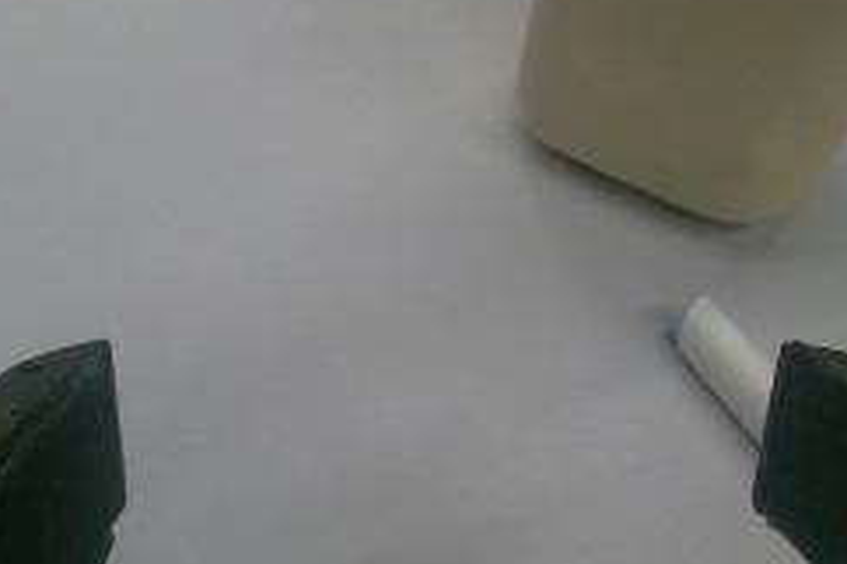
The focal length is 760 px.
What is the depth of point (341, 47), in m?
0.24
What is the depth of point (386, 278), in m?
0.18
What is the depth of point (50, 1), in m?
0.25
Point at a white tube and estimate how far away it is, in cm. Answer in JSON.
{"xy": [733, 366], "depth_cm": 16.3}
